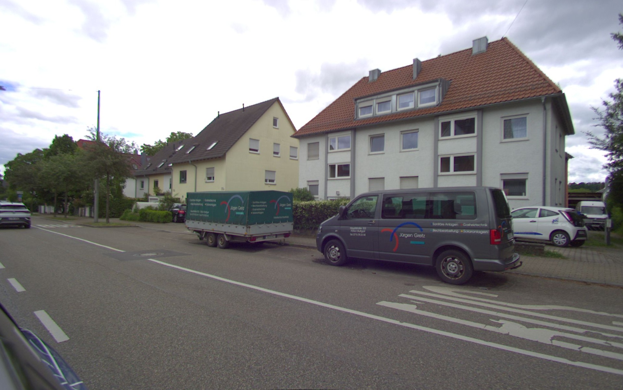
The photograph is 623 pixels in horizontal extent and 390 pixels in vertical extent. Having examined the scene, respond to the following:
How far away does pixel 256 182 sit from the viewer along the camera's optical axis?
99.7ft

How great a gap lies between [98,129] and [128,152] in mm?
4677

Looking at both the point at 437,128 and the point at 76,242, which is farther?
the point at 437,128

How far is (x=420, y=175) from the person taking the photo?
61.8 feet

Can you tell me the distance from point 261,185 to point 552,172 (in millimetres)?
22299

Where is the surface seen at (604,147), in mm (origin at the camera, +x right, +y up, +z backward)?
(17614, 2686, -19124)

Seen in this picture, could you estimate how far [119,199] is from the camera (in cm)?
3577

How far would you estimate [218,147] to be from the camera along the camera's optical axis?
29.7 m

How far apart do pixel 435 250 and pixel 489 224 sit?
3.67ft

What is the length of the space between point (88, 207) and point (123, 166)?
17.7 m

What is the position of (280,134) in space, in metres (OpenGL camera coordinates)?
(-2.61, 5.89, -32.83)

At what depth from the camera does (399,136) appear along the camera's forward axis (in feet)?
65.1

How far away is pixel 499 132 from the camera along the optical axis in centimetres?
1622

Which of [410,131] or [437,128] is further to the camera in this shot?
[410,131]

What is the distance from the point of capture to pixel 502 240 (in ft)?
20.1

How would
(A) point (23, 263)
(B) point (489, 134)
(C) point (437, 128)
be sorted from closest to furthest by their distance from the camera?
(A) point (23, 263) < (B) point (489, 134) < (C) point (437, 128)

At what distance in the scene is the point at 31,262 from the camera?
8.64m

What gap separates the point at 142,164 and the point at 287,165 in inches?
1563

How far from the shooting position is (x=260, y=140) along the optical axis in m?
30.9

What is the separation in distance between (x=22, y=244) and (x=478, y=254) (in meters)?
15.7

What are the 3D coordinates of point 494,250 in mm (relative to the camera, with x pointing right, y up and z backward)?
(3471, -1016, -5998)

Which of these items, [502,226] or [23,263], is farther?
[23,263]

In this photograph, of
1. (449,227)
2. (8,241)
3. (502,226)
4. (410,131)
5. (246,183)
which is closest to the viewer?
(502,226)
